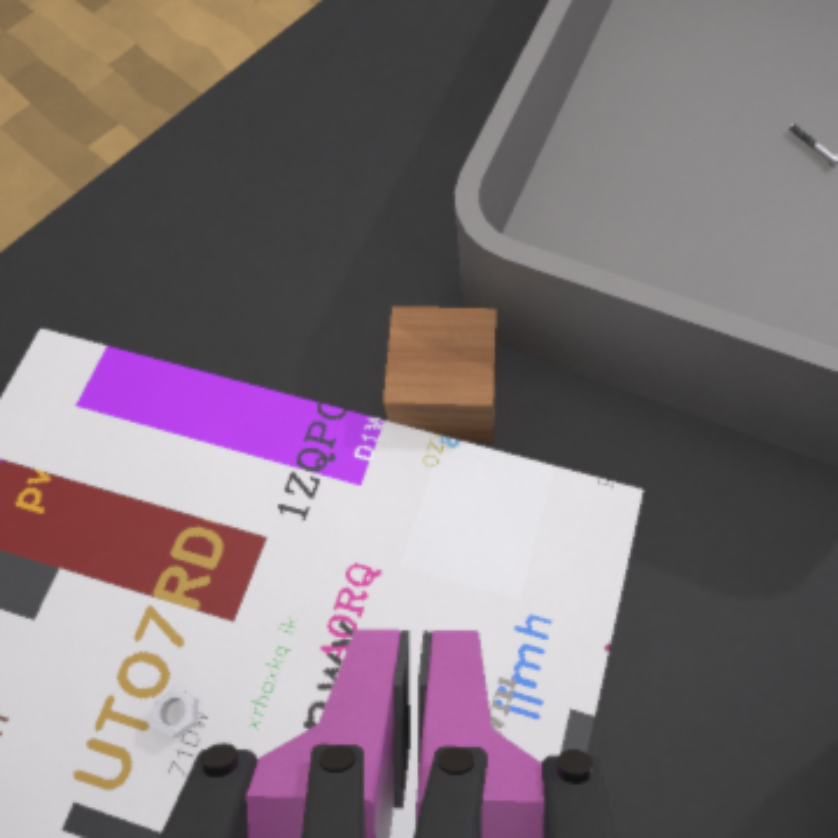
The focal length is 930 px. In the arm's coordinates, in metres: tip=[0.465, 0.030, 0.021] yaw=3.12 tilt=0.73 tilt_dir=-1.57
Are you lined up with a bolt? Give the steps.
Bolt: at (815, 145)
Spot straight below the gripper: (442, 729)
Gap right in the picture ≈ 0.121 m
Gap up in the picture ≈ 0.187 m
Picture right, in the arm's axes = (cos(yaw), sin(yaw)) = (cos(3.12), sin(3.12)) = (-1.000, 0.022)
Picture up, in the arm's axes = (-sin(yaw), cos(yaw)) = (-0.022, -1.000)
Move = gap right · picture right + gap up · picture up = 0.121 · (-1.000, 0.022) + 0.187 · (-0.022, -1.000) = (-0.125, -0.184) m
New position = tip + move = (0.465, 0.030) + (-0.125, -0.184) = (0.340, -0.154) m
Length of the move = √((-0.125)² + (-0.184)²) = 0.222 m
Lined up (within 0.02 m)? 0.222 ≥ 0.02, so no
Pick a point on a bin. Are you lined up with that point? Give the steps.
Bin: at (701, 89)
Spot straight below the gripper: (442, 729)
Gap right in the picture ≈ 0.085 m
Gap up in the picture ≈ 0.215 m
Picture right, in the arm's axes = (cos(yaw), sin(yaw)) = (cos(3.12), sin(3.12)) = (-1.000, 0.022)
Picture up, in the arm's axes = (-sin(yaw), cos(yaw)) = (-0.022, -1.000)
Move = gap right · picture right + gap up · picture up = 0.085 · (-1.000, 0.022) + 0.215 · (-0.022, -1.000) = (-0.090, -0.213) m
New position = tip + move = (0.465, 0.030) + (-0.090, -0.213) = (0.375, -0.183) m
Length of the move = √((-0.090)² + (-0.213)²) = 0.231 m
Lined up (within 0.02 m)? 0.231 ≥ 0.02, so no
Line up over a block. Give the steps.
Block: at (442, 372)
Spot straight below the gripper: (442, 729)
Gap right in the picture ≈ -0.002 m
Gap up in the picture ≈ 0.090 m
Picture right, in the arm's axes = (cos(yaw), sin(yaw)) = (cos(3.12), sin(3.12)) = (-1.000, 0.022)
Picture up, in the arm's axes = (-sin(yaw), cos(yaw)) = (-0.022, -1.000)
Move = gap right · picture right + gap up · picture up = -0.002 · (-1.000, 0.022) + 0.090 · (-0.022, -1.000) = (0.000, -0.090) m
New position = tip + move = (0.465, 0.030) + (0.000, -0.090) = (0.465, -0.060) m
Length of the move = √(0.000² + (-0.090)²) = 0.090 m
Already lined up (within 0.02 m)? 0.090 ≥ 0.02, so no
